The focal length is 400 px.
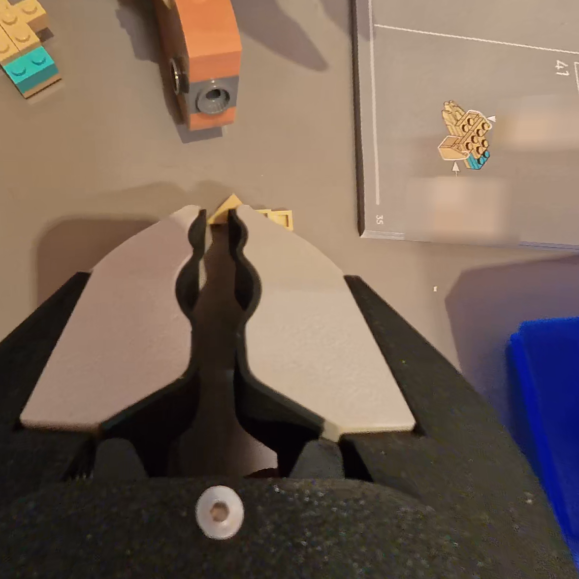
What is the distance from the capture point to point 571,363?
0.13 meters

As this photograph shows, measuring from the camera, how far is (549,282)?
0.609 feet

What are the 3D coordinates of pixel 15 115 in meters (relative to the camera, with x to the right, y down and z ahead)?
(-0.102, -0.065, 0.125)

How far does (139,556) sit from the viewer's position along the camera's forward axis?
0.05 m

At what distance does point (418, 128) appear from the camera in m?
0.17

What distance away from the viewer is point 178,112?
144 millimetres

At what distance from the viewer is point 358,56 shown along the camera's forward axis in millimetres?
166

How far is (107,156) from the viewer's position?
13.5cm

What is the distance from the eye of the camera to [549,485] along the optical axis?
0.17m

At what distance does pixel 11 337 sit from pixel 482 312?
0.541 ft

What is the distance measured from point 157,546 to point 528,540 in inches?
1.87

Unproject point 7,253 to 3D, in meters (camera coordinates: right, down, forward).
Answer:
(-0.099, -0.012, 0.123)

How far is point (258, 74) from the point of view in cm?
15.5

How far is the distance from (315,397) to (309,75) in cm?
14.1

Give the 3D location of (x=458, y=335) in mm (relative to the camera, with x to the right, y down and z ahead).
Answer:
(62, 15, 171)
